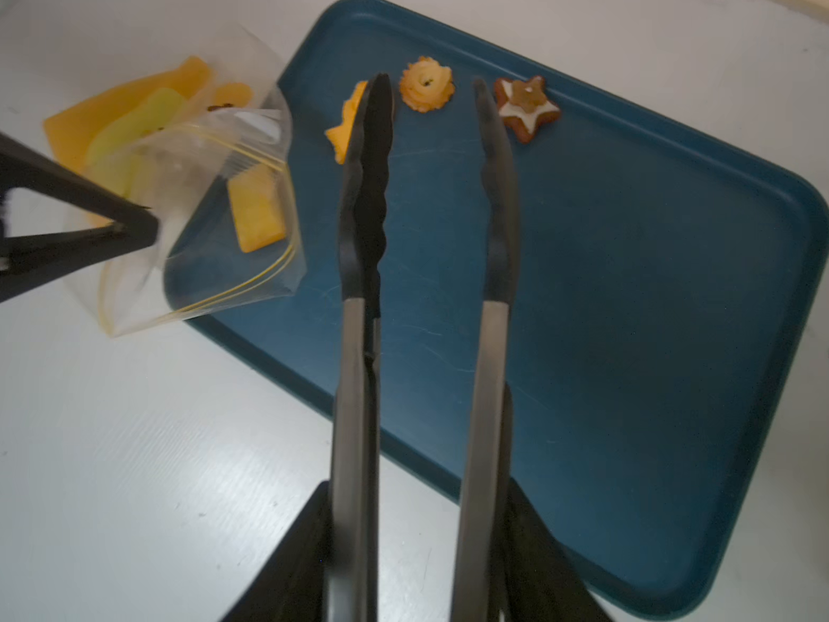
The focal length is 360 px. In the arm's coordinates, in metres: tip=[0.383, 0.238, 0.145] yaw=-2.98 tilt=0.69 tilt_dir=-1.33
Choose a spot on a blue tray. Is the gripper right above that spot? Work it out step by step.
Blue tray: at (676, 236)
Where the gripper would land: (423, 435)
Offset right in the image ≈ 0.164 m
Offset up in the image ≈ 0.119 m
Image right, in the arm's axes = (cos(yaw), sin(yaw)) = (cos(-2.98), sin(-2.98)) = (-0.987, -0.161)
Image up, in the arm's axes = (-sin(yaw), cos(yaw)) = (0.161, -0.987)
Move = offset right * image right + offset up * image up = 0.164 * (-0.987, -0.161) + 0.119 * (0.161, -0.987) = (-0.143, -0.144) m
New position = tip + move = (0.383, 0.238) + (-0.143, -0.144) = (0.240, 0.094) m
Distance to move = sqrt((-0.143)^2 + (-0.144)^2) = 0.203 m
Lined up (within 0.02 m)? 0.203 >= 0.02, so no
